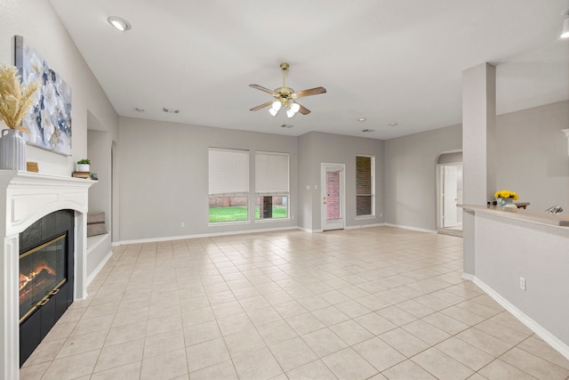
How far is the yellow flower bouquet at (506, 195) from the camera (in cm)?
296.1
